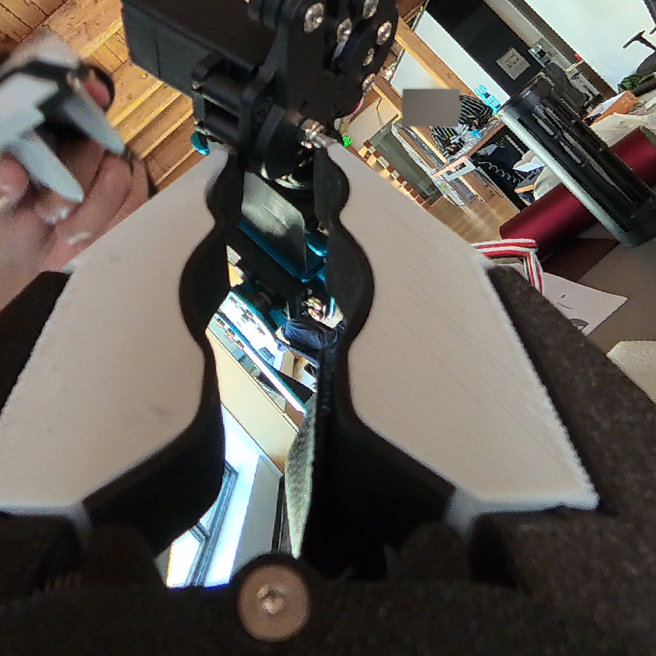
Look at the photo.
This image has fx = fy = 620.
Q1. Given pixel (224, 159) and pixel (470, 579), return the one farther from the camera.
A1. pixel (224, 159)

Q2. Given pixel (395, 218) and pixel (504, 454), return the one farther from the camera.
A2. pixel (395, 218)

Q3. Given pixel (257, 637) and pixel (147, 303), return the one farther from the camera.
A3. pixel (147, 303)

